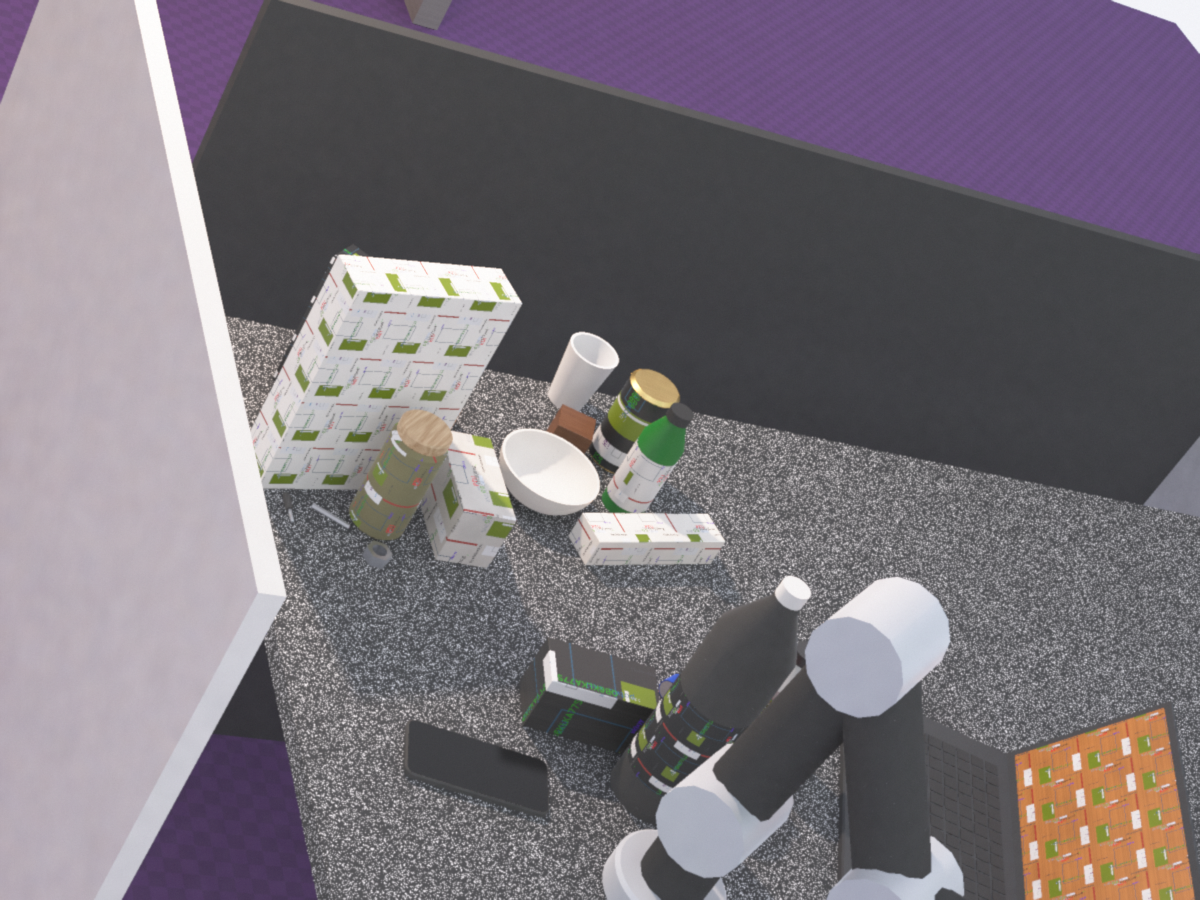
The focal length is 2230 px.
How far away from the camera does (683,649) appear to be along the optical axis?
2.500m

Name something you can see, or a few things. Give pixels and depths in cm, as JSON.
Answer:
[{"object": "box", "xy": [377, 365], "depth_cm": 230.7}, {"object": "nut", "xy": [377, 554], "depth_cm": 237.6}]

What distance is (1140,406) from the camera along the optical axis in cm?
340.9

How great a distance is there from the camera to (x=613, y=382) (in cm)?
308.0

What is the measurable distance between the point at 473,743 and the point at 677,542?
462mm

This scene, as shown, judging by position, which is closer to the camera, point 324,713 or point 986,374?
point 324,713

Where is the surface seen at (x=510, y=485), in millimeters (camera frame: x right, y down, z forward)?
(-102, 40, 2530)

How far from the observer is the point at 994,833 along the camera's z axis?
249.2 centimetres

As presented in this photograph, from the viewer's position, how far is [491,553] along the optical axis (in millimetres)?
2430

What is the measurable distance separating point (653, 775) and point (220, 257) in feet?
3.052

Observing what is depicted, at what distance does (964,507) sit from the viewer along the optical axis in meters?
3.019

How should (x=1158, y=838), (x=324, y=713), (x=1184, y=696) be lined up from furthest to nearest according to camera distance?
1. (x=1184, y=696)
2. (x=1158, y=838)
3. (x=324, y=713)

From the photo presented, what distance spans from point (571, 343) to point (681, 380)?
0.436m

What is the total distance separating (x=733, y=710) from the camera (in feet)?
7.102

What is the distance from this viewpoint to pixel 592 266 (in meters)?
2.922

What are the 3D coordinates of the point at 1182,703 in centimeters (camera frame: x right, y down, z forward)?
(76.0, 33.1, 290.5)

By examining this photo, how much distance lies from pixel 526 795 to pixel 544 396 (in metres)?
0.685
